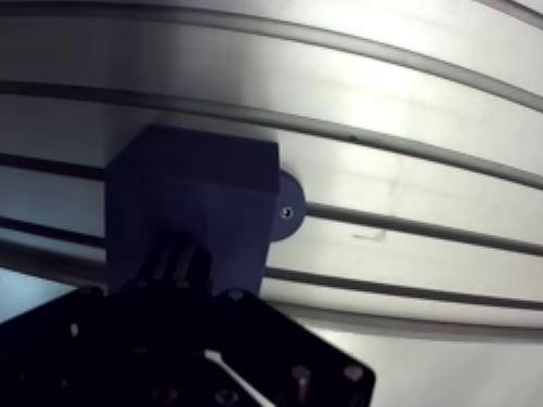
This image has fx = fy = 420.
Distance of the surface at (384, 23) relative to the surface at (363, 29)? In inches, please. 0.5
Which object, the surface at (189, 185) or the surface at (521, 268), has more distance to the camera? surface at (521, 268)
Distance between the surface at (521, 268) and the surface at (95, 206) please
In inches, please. 11.9
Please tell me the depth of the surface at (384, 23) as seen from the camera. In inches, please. 7.9
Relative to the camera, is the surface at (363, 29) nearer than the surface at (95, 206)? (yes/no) yes
